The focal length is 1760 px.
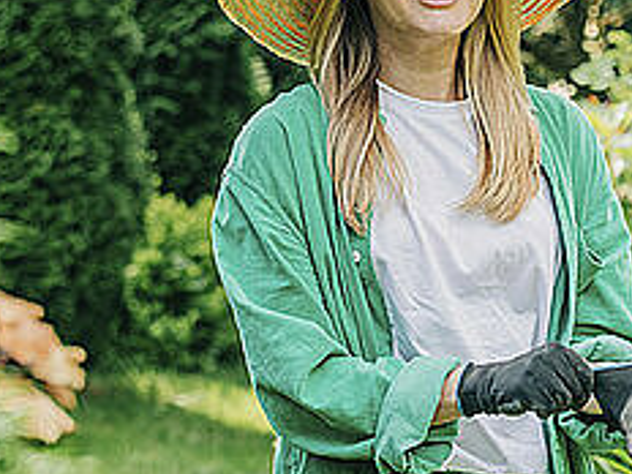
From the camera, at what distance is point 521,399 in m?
1.90

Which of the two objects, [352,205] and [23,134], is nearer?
[352,205]

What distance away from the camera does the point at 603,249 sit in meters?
2.31

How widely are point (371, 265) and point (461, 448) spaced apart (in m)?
0.25

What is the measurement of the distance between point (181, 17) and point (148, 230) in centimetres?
105

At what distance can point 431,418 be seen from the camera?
6.41 ft

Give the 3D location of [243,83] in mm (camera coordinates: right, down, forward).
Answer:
(-339, -724, 8283)

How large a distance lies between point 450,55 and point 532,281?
1.04 ft

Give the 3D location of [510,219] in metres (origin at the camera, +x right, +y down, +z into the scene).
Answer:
(0.24, -0.02, 2.20)

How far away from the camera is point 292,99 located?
7.34ft

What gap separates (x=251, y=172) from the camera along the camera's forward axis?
2.18 metres

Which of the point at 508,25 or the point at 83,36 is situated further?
the point at 83,36

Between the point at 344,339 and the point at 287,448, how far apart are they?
0.68 ft

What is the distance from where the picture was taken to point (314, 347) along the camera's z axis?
2059 mm

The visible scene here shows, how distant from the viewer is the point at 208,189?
8379mm

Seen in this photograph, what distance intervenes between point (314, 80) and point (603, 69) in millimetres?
2812

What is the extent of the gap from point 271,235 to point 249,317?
4.0 inches

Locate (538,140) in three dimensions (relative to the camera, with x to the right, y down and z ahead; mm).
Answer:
(287, -125, 2259)

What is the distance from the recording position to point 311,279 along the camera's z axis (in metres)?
2.13

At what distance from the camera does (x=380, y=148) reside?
2.20 meters
